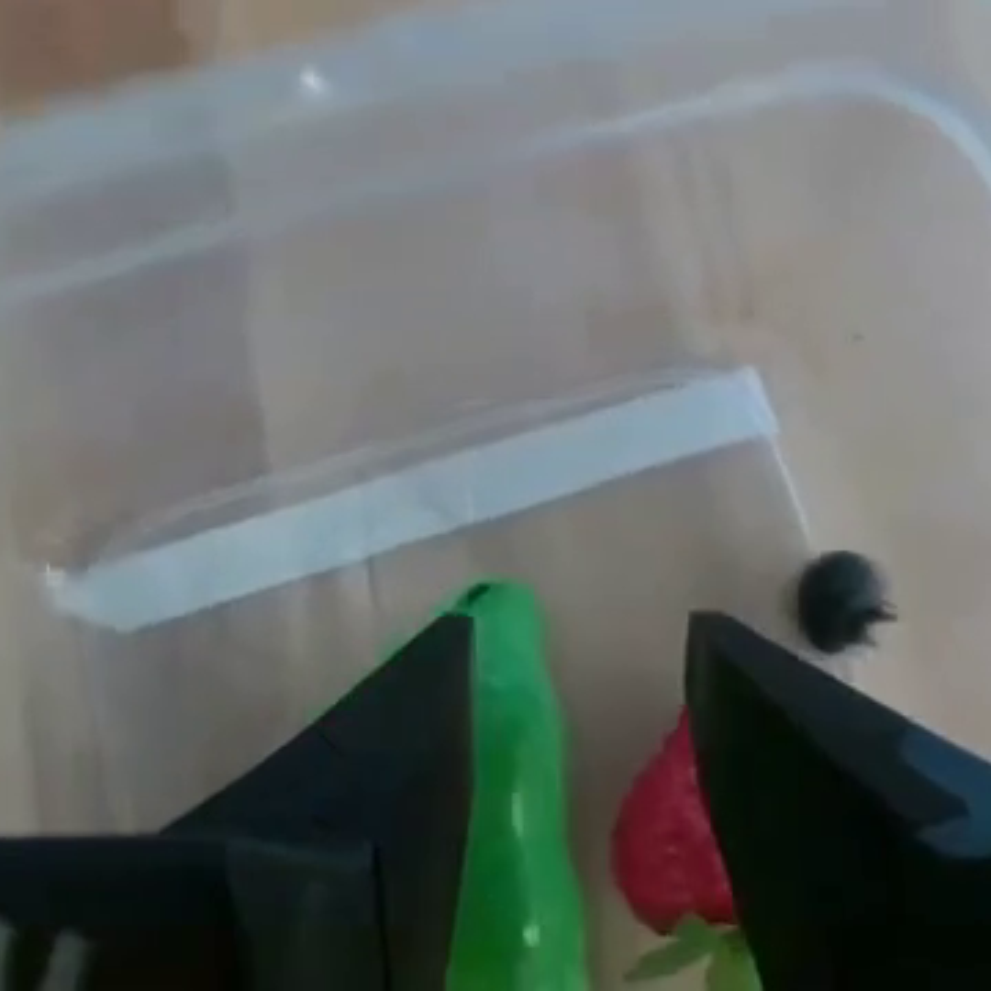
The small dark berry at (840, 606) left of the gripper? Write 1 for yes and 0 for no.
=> 0
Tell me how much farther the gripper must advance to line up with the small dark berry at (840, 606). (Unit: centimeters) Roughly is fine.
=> 3 centimeters
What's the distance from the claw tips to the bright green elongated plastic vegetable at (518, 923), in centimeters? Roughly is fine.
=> 4 centimeters
